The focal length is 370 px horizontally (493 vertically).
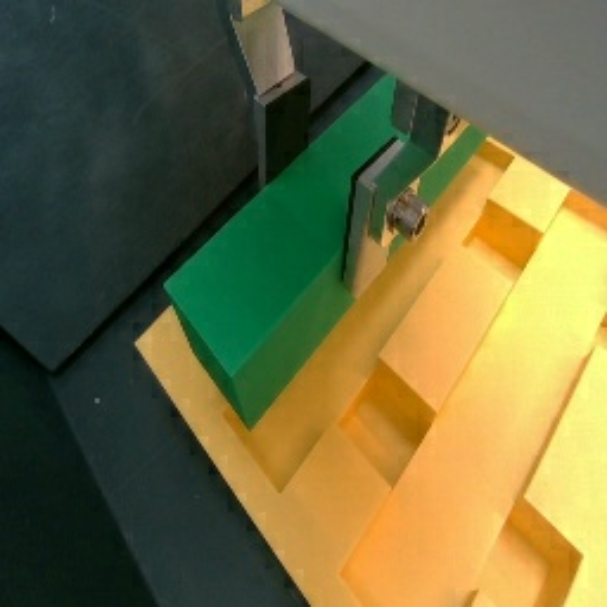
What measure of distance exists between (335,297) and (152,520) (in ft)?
0.487

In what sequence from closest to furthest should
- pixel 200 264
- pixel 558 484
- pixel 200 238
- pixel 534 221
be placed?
pixel 200 264, pixel 558 484, pixel 534 221, pixel 200 238

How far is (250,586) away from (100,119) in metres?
0.244

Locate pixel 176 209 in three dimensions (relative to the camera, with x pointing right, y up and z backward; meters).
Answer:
(-0.091, 0.055, -0.283)

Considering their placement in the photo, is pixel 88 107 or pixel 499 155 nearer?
pixel 499 155

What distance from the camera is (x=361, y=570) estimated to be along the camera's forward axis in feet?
0.494

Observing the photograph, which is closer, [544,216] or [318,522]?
[318,522]

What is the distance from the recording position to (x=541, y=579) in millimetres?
156

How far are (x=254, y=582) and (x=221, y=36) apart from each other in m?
0.289

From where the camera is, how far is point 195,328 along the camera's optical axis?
0.382 feet

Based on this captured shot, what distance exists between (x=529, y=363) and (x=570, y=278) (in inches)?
1.93

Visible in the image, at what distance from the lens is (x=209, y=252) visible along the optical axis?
0.419 ft

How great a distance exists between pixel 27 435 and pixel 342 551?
174 millimetres

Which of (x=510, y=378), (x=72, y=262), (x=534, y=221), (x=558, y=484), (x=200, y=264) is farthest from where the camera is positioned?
(x=72, y=262)

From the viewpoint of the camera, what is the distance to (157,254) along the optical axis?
27.8cm

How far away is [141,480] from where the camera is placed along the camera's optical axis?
0.718ft

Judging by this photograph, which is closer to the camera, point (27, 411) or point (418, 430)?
point (418, 430)

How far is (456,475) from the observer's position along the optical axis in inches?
6.36

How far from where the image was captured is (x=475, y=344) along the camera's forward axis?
0.177 m

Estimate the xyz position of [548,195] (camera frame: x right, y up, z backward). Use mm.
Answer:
(144, 47, -210)

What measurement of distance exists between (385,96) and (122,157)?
0.631ft

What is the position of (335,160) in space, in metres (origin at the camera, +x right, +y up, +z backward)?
(0.016, 0.044, -0.149)

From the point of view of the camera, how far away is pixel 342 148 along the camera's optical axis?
5.98 inches
